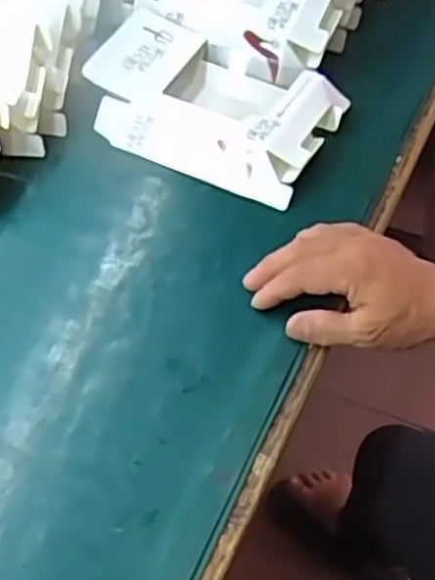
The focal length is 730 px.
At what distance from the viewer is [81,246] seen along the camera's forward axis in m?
0.61

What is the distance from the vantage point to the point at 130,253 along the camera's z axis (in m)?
0.59

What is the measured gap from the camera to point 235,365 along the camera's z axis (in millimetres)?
524

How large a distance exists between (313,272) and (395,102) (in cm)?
23.8

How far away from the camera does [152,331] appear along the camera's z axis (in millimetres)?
552

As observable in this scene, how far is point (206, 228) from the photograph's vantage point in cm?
59.7

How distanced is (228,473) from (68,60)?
1.310ft

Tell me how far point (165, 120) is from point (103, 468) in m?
0.30

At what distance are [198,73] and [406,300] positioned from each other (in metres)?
0.31

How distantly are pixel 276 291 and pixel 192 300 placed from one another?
0.230 ft

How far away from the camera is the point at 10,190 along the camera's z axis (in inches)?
25.91

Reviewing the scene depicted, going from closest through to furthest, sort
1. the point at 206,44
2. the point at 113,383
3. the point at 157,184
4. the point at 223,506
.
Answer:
1. the point at 223,506
2. the point at 113,383
3. the point at 157,184
4. the point at 206,44

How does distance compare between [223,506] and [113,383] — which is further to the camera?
[113,383]

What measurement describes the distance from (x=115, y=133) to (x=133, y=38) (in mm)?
89

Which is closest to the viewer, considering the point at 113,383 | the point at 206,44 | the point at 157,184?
the point at 113,383

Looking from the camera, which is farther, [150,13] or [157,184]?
[150,13]

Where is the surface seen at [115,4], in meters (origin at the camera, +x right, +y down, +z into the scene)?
(-0.091, -0.258, 0.727)

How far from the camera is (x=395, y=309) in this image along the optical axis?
48.8cm

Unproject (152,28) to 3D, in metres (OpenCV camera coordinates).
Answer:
(-0.054, -0.226, 0.691)

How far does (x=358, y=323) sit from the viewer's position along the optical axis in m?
0.50

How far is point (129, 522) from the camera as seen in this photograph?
0.47 m

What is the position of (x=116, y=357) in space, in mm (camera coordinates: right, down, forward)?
(-73, 51, 541)

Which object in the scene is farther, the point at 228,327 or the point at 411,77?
the point at 411,77
